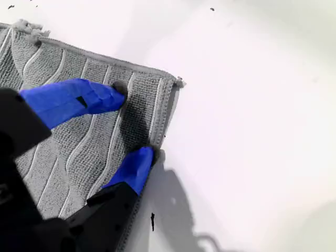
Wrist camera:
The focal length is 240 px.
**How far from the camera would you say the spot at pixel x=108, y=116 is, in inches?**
It's about 5.6 inches away.

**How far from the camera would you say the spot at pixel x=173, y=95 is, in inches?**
It's about 5.3 inches away.

